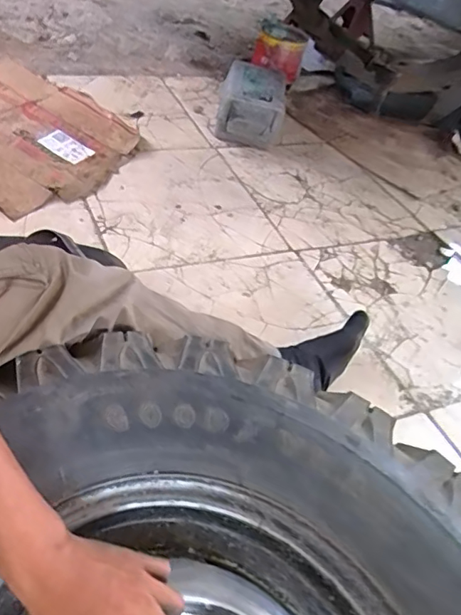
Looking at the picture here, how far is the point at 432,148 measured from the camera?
1461 mm

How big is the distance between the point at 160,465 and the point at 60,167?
77.4cm

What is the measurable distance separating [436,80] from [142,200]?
703 mm

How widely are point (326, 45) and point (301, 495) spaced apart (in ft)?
2.719

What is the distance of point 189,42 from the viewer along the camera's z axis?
1609 mm

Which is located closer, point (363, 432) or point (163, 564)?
point (163, 564)

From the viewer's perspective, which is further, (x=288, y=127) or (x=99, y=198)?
(x=288, y=127)

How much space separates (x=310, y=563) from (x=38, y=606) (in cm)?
25.9

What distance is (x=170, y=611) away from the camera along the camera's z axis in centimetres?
39.9

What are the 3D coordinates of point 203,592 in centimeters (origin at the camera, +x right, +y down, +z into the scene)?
(-2.7, 24.9, 45.5)

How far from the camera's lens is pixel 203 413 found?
1.725 feet

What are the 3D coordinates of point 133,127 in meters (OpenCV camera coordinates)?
(-0.244, -0.447, 1.198)

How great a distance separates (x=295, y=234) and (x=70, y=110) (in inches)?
24.65

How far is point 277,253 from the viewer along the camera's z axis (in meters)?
1.062

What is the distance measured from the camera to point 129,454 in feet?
1.612

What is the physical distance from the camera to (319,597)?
50.9cm

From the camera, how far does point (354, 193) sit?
4.113 ft

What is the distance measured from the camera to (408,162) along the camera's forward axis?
138.3 cm

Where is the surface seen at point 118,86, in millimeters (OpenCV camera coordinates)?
(-311, -607, 1320)

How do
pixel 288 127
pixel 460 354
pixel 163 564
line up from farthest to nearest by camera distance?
pixel 288 127 > pixel 460 354 > pixel 163 564

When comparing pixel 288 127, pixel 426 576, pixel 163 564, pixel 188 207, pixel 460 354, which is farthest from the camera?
pixel 288 127

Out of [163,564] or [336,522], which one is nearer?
[163,564]

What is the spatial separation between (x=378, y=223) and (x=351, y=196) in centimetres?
9.9
